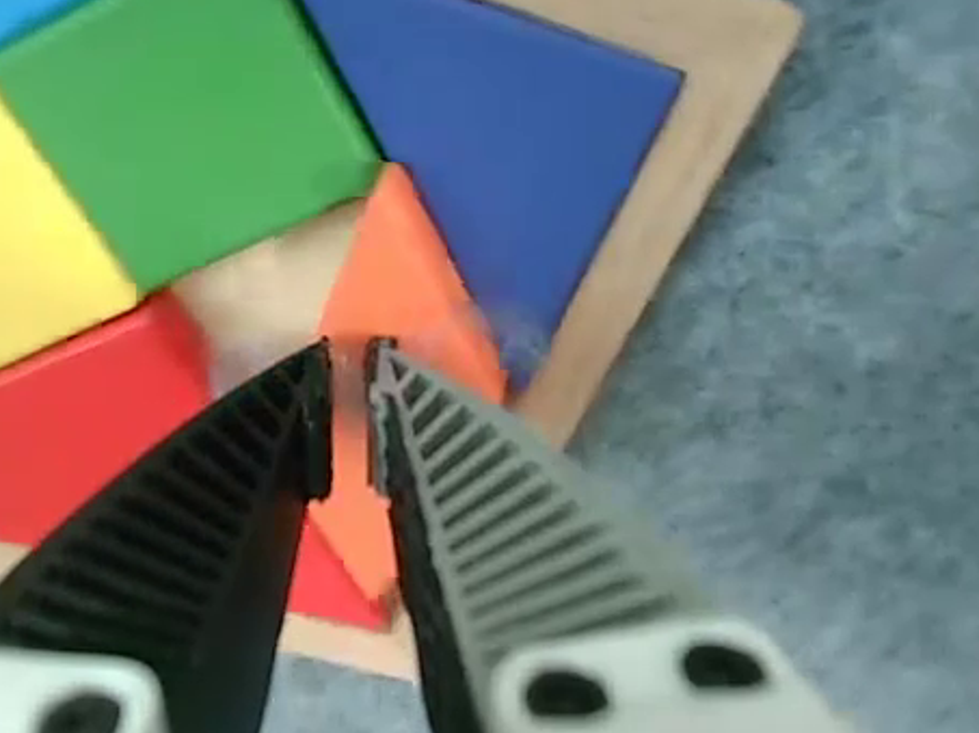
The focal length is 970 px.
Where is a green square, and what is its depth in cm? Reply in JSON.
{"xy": [184, 102], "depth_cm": 11.1}
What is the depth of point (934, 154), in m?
0.12
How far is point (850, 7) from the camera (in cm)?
11.4
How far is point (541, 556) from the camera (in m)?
0.09
